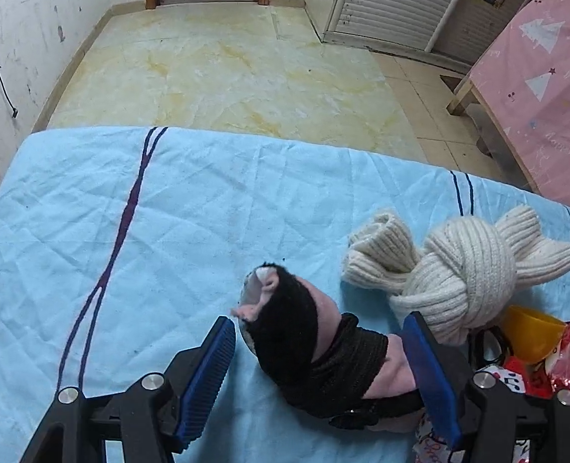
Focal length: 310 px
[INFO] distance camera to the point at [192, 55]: 1378 millimeters
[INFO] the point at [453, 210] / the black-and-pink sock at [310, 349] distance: 139 millimeters
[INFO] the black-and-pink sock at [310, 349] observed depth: 104 millimeters
